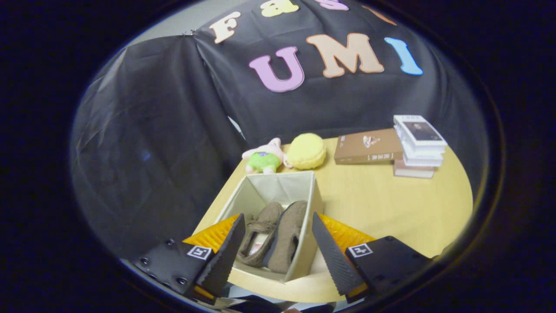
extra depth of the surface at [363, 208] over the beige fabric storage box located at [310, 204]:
4.1 inches
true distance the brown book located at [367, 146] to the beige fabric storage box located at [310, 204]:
15.7 inches
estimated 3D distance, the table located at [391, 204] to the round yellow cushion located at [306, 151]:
14.9 inches
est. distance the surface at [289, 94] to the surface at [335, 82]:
11.5 inches
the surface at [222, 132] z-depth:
35.6 inches
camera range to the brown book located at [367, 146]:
19.2 inches
